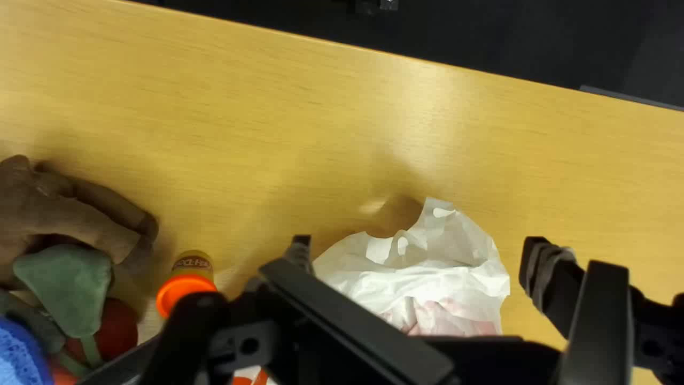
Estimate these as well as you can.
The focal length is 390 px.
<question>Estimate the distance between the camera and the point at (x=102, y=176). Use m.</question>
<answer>Roughly 0.336 m</answer>
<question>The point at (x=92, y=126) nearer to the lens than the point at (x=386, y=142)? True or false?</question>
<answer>True</answer>
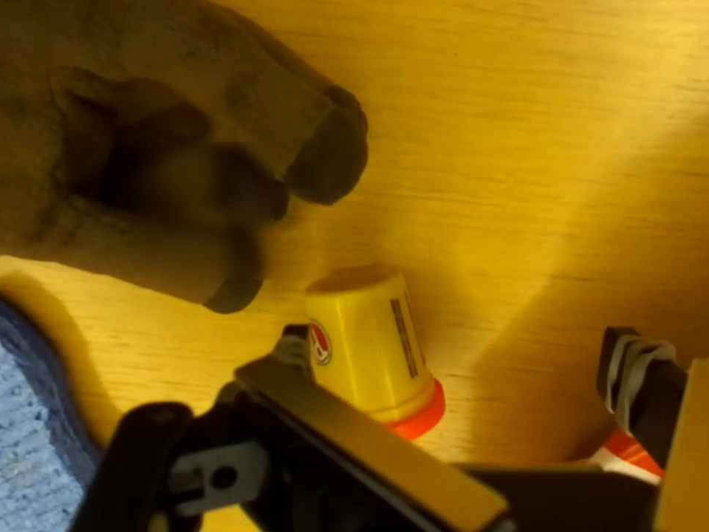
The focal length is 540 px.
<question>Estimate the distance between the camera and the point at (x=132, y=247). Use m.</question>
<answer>Roughly 0.174 m</answer>
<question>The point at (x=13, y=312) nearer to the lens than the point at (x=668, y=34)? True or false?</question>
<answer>False</answer>
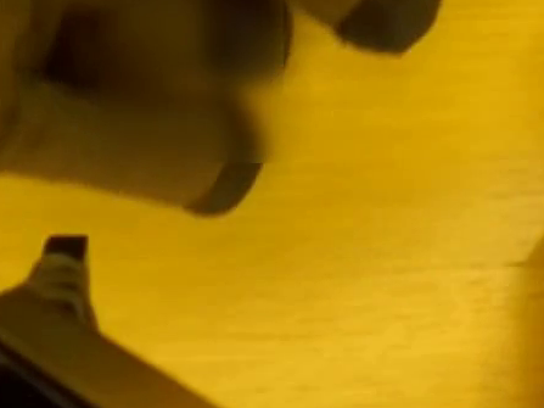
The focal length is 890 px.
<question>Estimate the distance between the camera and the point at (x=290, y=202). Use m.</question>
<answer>Roughly 0.264 m</answer>
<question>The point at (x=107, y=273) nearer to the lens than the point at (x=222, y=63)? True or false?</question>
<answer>False</answer>
